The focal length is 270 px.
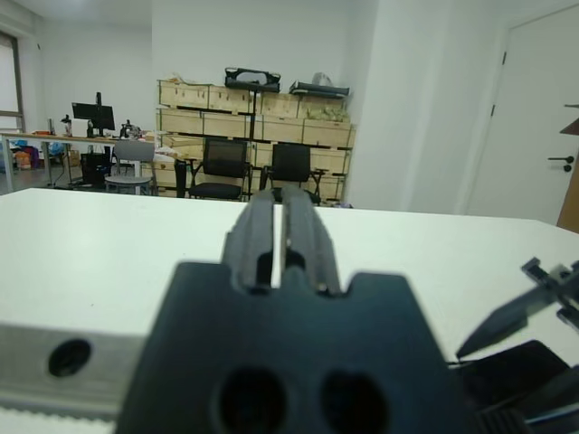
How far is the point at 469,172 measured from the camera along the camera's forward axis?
2.381 metres

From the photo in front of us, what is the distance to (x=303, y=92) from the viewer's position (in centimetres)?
278.4

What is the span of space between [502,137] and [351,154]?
3.984 ft

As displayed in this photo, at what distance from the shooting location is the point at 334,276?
0.228 feet

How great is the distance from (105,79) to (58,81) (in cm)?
73.2

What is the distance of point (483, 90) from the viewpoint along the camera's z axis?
7.382ft

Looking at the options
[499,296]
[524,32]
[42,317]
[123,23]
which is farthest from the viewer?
[123,23]

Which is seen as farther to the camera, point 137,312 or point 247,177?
point 247,177

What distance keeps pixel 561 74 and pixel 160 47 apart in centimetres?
344.2

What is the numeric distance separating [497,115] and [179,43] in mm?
3099

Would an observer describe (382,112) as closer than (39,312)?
No

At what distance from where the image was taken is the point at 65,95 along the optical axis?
390.5 cm

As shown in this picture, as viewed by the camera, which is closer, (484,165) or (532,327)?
(532,327)

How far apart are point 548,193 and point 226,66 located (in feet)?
9.908

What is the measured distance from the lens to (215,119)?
2919 mm

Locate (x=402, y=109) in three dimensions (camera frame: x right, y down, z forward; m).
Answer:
(1.150, -0.995, 2.430)

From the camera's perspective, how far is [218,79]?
292.5 cm

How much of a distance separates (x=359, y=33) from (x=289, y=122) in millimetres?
1034

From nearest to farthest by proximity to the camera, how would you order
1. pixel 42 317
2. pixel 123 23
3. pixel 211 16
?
1. pixel 42 317
2. pixel 211 16
3. pixel 123 23

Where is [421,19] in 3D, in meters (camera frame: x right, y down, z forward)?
(1.211, -1.667, 2.193)

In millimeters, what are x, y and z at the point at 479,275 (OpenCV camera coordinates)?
(306, 85, 400)

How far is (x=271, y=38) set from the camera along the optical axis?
2.820 metres

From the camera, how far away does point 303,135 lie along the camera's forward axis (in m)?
2.839
